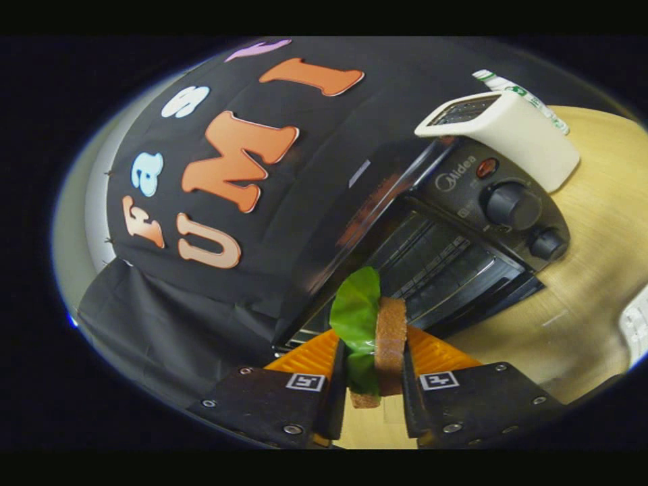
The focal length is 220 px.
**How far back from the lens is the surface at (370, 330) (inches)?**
4.1 inches, roughly.

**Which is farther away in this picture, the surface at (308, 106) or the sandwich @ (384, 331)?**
the surface at (308, 106)

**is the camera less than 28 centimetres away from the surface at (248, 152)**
No

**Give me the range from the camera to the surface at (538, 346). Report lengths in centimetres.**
It's 9.7 centimetres away.

